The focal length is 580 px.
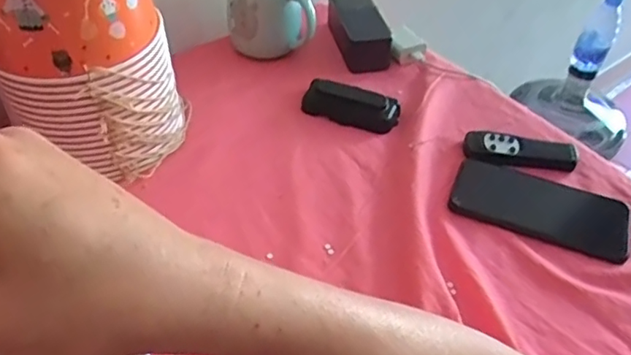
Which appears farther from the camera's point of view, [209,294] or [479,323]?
[479,323]

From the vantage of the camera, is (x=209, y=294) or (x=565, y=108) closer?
(x=209, y=294)

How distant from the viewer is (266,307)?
0.228 meters

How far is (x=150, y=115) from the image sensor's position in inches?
22.11

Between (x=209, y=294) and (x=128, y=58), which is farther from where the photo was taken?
(x=128, y=58)

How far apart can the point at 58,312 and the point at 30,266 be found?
0.058 feet

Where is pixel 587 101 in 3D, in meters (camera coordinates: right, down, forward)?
(0.622, -0.173, 1.320)

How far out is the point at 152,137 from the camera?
572mm

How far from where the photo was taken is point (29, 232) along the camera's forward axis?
0.597 ft

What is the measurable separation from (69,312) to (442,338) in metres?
0.190

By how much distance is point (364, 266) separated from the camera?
511 millimetres

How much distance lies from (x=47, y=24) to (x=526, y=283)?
17.91 inches

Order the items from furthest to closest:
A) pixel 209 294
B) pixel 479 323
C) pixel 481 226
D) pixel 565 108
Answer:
pixel 565 108 → pixel 481 226 → pixel 479 323 → pixel 209 294

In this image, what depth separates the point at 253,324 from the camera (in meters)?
0.223

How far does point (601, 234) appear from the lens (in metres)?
0.570

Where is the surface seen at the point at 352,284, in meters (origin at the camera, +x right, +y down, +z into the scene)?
(0.032, 0.094, 0.506)

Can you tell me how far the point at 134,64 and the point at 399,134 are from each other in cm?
28.5

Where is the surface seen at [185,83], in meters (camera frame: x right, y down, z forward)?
(-0.153, -0.111, 0.683)

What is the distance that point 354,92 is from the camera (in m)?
0.665

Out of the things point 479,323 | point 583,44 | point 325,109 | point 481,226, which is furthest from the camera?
point 583,44

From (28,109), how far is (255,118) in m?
0.232

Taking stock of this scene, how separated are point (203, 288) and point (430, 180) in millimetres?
401

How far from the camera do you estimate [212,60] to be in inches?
28.28
